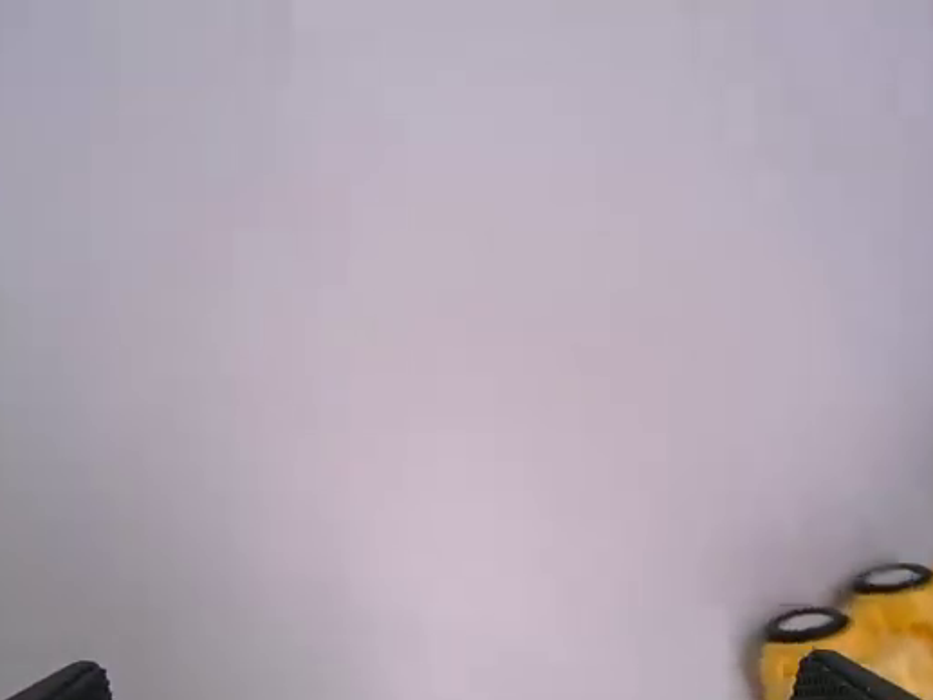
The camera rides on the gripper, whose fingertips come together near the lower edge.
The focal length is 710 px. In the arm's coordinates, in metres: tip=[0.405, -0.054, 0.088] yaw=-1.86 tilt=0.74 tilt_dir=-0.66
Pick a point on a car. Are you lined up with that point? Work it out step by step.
Car: at (896, 632)
Where the gripper would land if lowered straight down: (325, 641)
Offset right in the image ≈ 0.204 m
Offset up in the image ≈ -0.001 m
Image right, in the arm's axes = (cos(yaw), sin(yaw)) = (cos(-1.86), sin(-1.86)) = (-0.285, -0.958)
Image up, in the arm's axes = (-sin(yaw), cos(yaw)) = (0.958, -0.285)
Move = offset right × image right + offset up × image up = 0.204 × (-0.285, -0.958) + (-0.001) × (0.958, -0.285) = (-0.059, -0.195) m
New position = tip + move = (0.405, -0.054) + (-0.059, -0.195) = (0.346, -0.249) m
Distance to move = √((-0.059)² + (-0.195)²) = 0.204 m
Lined up (within 0.02 m)? 0.204 ≥ 0.02, so no
